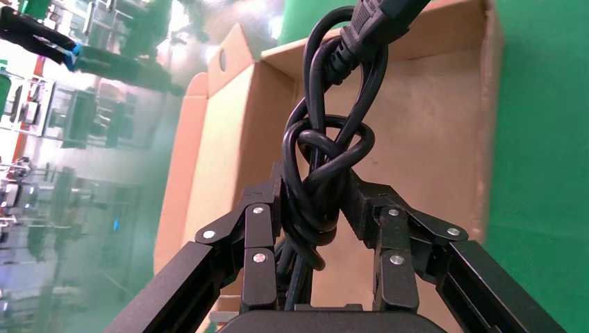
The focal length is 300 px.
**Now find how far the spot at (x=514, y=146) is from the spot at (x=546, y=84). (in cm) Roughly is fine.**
They're about 4cm apart.

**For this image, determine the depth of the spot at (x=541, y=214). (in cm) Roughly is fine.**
The depth is 19cm.

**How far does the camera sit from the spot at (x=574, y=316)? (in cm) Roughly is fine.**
Estimated at 17cm.

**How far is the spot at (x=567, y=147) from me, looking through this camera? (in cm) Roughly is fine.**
Depth: 18cm.

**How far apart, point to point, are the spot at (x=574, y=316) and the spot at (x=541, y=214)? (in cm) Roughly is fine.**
~6cm

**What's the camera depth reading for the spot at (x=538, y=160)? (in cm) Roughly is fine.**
19cm from the camera.

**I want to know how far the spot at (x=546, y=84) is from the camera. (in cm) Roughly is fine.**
It's 19cm away.

